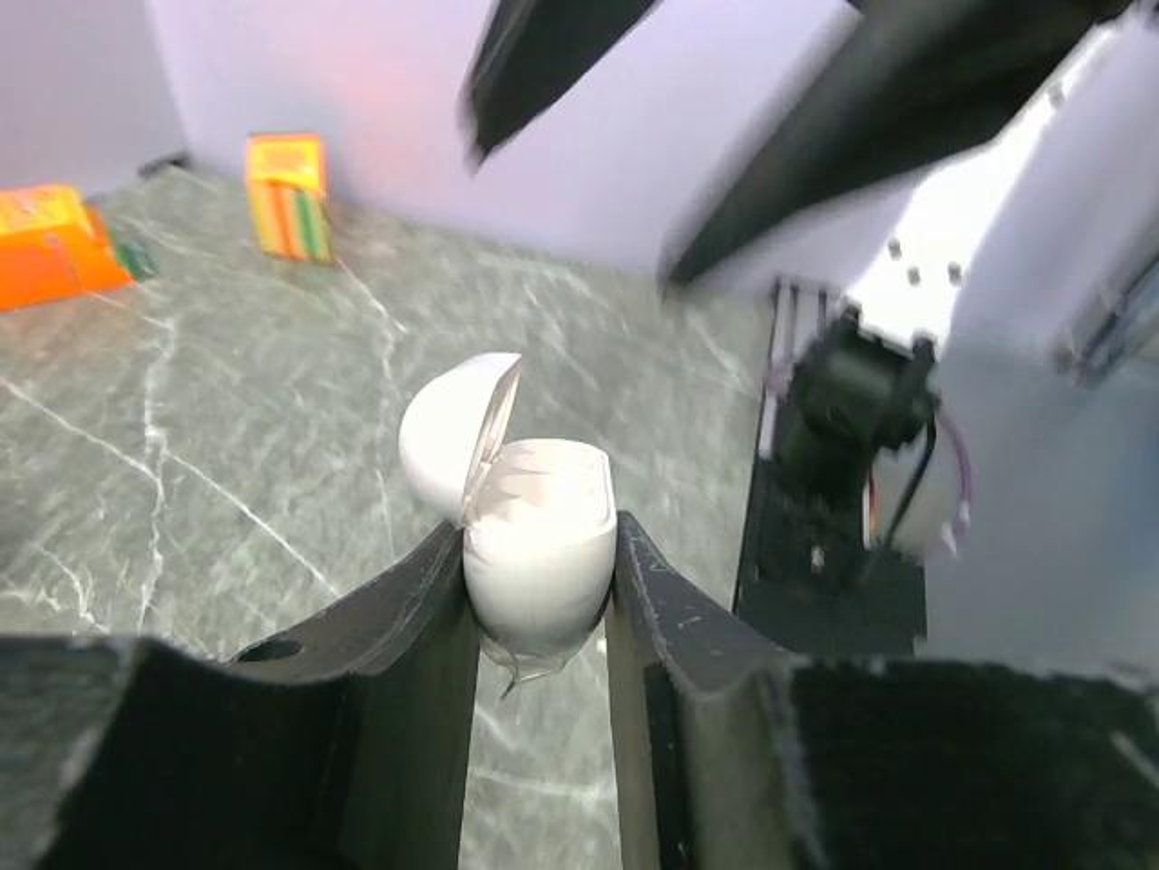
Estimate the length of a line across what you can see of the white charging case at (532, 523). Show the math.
Actual size: about 4.9 cm
Endpoints: (462, 365), (584, 641)
Size in pixels = sqrt((584 - 462)^2 + (641 - 365)^2) = 302 px
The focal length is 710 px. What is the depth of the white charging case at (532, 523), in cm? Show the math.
Distance = focal length * actual size / size in pixels = 710 * 4.9 / 302 = 11.5 cm
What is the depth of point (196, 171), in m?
0.805
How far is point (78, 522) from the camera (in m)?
0.456
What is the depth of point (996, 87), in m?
0.122
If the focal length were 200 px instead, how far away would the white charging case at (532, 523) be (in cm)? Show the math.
Distance = focal length * actual size / size in pixels = 200 * 4.9 / 302 = 3.2 cm
